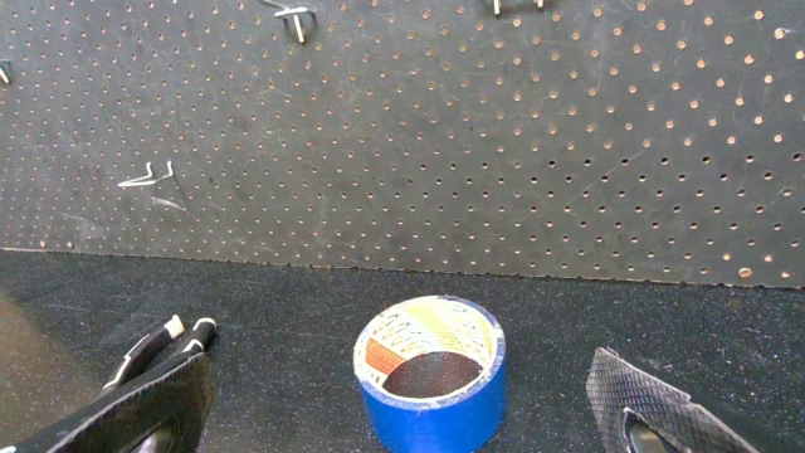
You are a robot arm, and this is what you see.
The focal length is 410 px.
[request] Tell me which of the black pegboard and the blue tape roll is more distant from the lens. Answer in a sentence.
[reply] The black pegboard, it's more distant.
